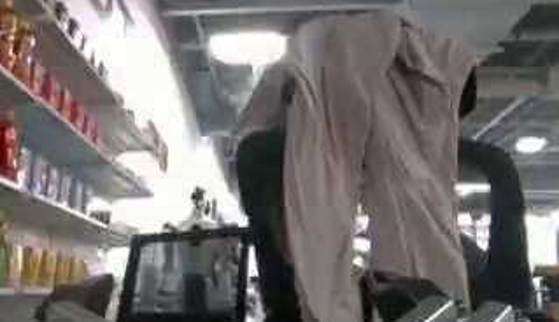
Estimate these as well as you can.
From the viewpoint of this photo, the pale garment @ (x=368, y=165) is seventy-three centimetres away.
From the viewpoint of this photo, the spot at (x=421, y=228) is seventy centimetres away.
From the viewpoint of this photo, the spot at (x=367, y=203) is seventy-two centimetres away.
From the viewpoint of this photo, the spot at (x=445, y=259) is sixty-nine centimetres away.
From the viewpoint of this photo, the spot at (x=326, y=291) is sixty-five centimetres away.
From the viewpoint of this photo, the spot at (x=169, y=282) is one hundred forty-four centimetres away.
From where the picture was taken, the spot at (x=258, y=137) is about seventy-three centimetres away.
